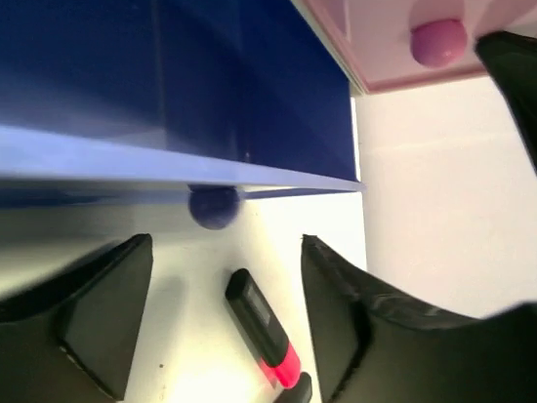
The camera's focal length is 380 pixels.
Input: Give the horizontal offset in the image from the fingertips to the pink drawer near (369,5). Answer in cm. Return JSON. Positive means right.
Output: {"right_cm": 4.8}
Input: Estimate how much forward motion is left before the fingertips draw even with the pink drawer near (369,5). Answer in cm. Return JSON.
Output: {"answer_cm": 4.5}
